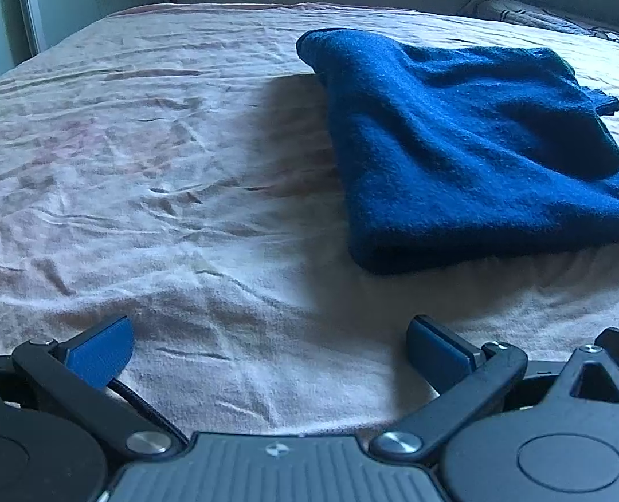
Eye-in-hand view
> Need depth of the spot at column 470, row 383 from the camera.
It's 8.5 centimeters away.
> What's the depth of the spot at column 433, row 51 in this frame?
Somewhere near 28.4 centimeters.
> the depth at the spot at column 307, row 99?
Approximately 31.0 centimeters.
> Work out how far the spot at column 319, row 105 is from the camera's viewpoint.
30.0 centimeters.
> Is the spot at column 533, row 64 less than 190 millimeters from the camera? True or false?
False.
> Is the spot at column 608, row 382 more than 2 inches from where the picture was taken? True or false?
True.
